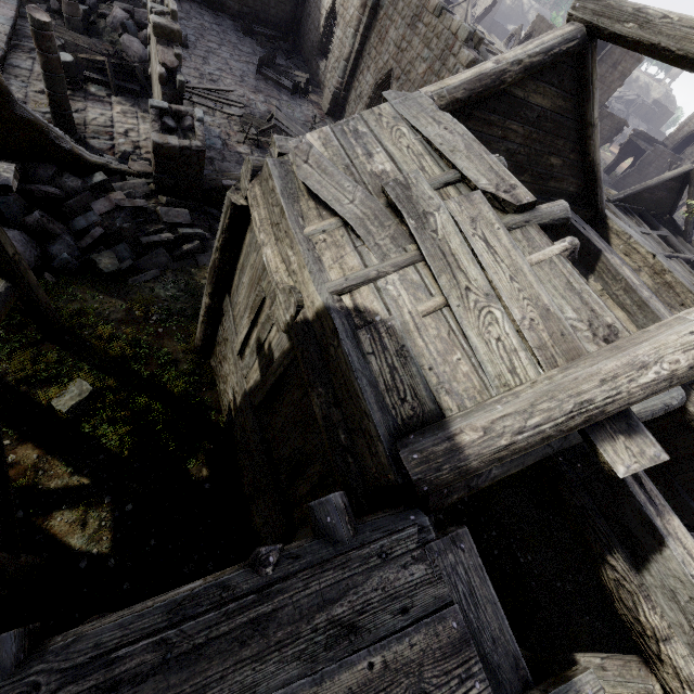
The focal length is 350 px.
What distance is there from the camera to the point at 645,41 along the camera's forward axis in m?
4.53

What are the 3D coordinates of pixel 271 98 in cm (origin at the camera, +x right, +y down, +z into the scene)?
(-407, -1344, 1873)

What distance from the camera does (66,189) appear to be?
9.38 m

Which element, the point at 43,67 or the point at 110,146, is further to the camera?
the point at 110,146

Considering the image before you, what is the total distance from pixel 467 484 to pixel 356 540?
3.27ft

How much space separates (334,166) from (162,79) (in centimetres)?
990

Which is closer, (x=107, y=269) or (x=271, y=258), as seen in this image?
(x=271, y=258)

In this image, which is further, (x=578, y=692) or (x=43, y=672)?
(x=578, y=692)

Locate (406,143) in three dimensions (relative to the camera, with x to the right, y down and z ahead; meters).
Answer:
(0.76, -2.61, 4.45)

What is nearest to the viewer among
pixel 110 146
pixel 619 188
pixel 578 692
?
pixel 578 692

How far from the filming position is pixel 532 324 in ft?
10.1

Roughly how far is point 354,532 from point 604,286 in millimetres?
7304

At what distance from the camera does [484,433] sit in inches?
96.9

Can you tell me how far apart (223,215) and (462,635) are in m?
5.85

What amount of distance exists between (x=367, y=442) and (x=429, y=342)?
1.08 metres

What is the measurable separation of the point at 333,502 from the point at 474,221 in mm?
2971

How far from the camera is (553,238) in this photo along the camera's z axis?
773 centimetres

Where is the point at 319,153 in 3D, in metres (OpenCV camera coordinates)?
(-0.34, -2.40, 4.30)

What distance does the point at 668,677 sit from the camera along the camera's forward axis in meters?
3.16

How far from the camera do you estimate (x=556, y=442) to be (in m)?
3.34

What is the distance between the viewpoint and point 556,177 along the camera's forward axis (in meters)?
7.50

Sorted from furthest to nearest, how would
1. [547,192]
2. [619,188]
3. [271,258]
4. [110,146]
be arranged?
[619,188] > [110,146] > [547,192] > [271,258]

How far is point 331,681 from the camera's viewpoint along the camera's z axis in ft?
6.16
